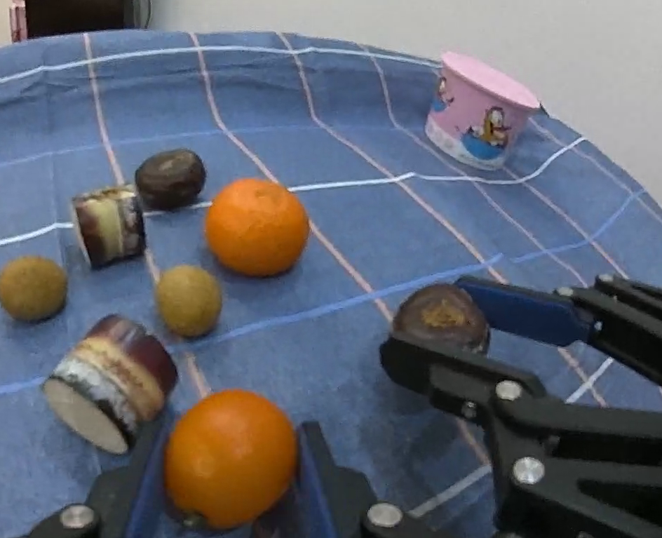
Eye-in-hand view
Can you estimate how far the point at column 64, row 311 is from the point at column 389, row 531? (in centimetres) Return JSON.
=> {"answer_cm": 14.6}
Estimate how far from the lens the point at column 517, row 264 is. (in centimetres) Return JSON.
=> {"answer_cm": 26.2}
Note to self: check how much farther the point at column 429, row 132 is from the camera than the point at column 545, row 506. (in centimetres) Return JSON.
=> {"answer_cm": 33.4}
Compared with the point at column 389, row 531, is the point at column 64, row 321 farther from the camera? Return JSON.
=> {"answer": true}
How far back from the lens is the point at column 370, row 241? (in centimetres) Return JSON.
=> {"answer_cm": 23.4}
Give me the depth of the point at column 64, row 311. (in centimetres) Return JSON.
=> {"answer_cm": 14.7}
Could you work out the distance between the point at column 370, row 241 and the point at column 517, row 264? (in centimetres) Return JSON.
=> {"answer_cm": 10.5}
